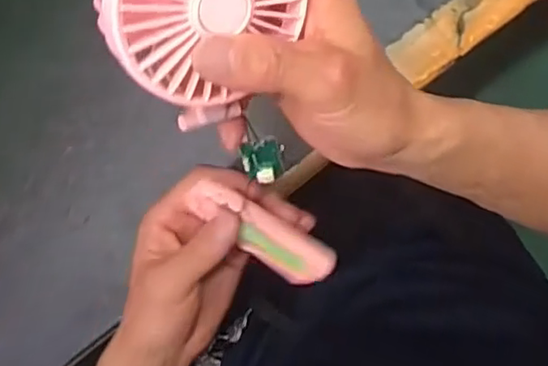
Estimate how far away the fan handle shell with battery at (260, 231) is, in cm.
38.1
